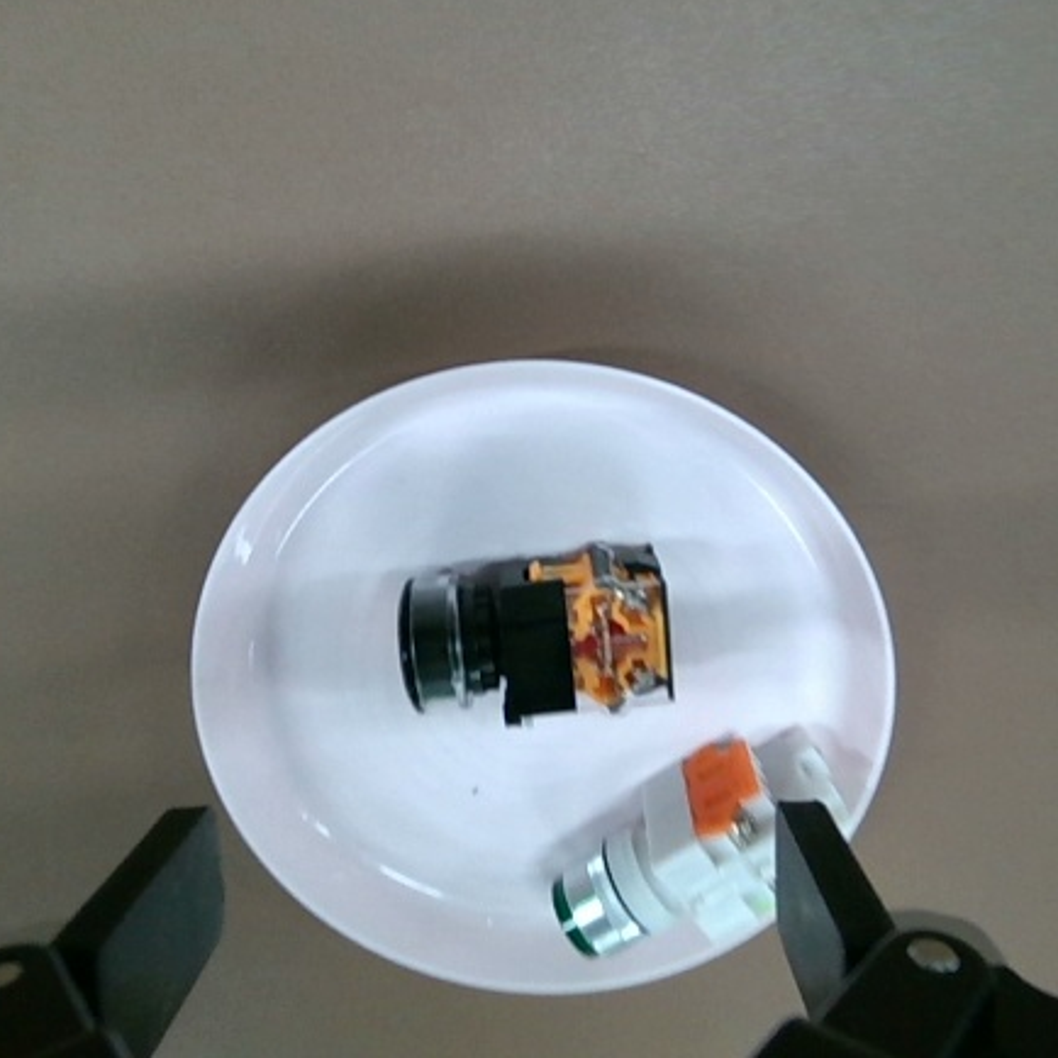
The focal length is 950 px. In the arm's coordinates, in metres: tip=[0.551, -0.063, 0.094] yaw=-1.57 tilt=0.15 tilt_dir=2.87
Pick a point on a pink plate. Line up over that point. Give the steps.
Pink plate: pixel (335, 547)
Going straight down, the gripper lands at: (523, 649)
Offset right in the picture ≈ -0.053 m
Offset up in the picture ≈ 0.016 m
Picture right, in the arm's axes = (cos(yaw), sin(yaw)) = (cos(-1.57), sin(-1.57)) = (0.001, -1.000)
Picture up, in the arm's axes = (-sin(yaw), cos(yaw)) = (1.000, 0.001)
Move = offset right × picture right + offset up × picture up = -0.053 × (0.001, -1.000) + 0.016 × (1.000, 0.001) = (0.016, 0.053) m
Target = tip + move = (0.551, -0.063) + (0.016, 0.053) = (0.567, -0.010) m
Length of the move = √(0.016² + 0.053²) = 0.055 m
Lined up to begin with (within 0.02 m)? 0.055 ≥ 0.02, so no
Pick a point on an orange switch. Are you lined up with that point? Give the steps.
Orange switch: pixel (537, 637)
Going straight down, the gripper lands at: (523, 649)
Offset right in the picture ≈ 0.003 m
Offset up in the picture ≈ 0.003 m
Picture right, in the arm's axes = (cos(yaw), sin(yaw)) = (cos(-1.57), sin(-1.57)) = (0.001, -1.000)
Picture up, in the arm's axes = (-sin(yaw), cos(yaw)) = (1.000, 0.001)
Move = offset right × picture right + offset up × picture up = 0.003 × (0.001, -1.000) + 0.003 × (1.000, 0.001) = (0.003, -0.003) m
Target = tip + move = (0.551, -0.063) + (0.003, -0.003) = (0.554, -0.066) m
Length of the move = √(0.003² + (-0.003)²) = 0.004 m
Lined up (within 0.02 m)? 0.004 < 0.02, so yes
